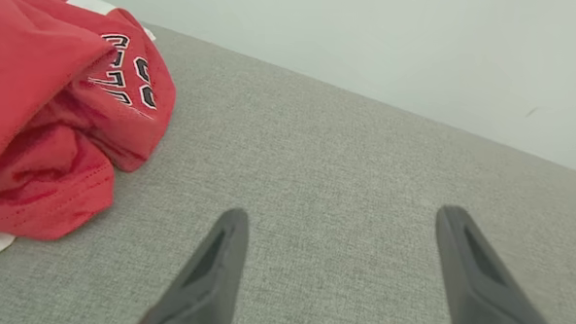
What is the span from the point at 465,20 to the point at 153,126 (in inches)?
18.12

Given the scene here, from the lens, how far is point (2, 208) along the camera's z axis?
0.694 feet

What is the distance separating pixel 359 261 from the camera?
0.25m

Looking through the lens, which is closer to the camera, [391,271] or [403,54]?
[391,271]

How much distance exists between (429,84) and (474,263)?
0.58 metres

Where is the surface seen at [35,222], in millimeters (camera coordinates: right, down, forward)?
(-111, 27, 216)

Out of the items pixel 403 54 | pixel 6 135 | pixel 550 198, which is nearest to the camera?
pixel 6 135

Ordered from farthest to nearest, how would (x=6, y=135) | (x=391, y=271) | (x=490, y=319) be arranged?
1. (x=391, y=271)
2. (x=6, y=135)
3. (x=490, y=319)

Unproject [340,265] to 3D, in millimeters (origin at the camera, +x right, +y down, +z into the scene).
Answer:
(29, 55, 248)

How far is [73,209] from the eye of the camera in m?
0.22

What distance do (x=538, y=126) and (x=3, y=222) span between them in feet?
2.08

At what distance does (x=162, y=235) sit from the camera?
0.24 metres

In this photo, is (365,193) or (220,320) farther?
(365,193)

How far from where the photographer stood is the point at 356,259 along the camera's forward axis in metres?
0.25

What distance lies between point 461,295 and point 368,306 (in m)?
0.16

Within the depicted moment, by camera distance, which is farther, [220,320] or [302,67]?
[302,67]

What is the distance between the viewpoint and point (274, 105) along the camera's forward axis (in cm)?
38.9

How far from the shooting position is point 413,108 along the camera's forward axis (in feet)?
2.13

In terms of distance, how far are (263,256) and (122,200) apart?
0.262 feet

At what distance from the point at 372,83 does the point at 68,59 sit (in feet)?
1.58

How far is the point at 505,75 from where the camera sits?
607mm

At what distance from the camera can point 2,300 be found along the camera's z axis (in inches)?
7.79

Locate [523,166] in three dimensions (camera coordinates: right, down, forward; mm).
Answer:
(219, 3, 418)
